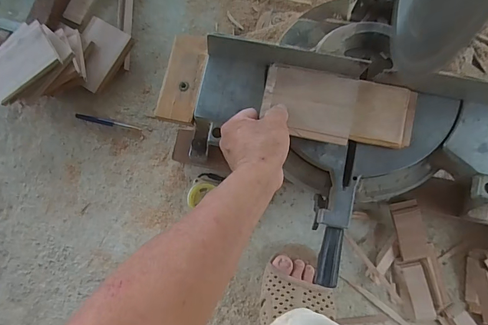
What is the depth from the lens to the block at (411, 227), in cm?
53.6
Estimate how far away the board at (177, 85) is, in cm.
53.0
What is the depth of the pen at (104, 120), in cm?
62.9
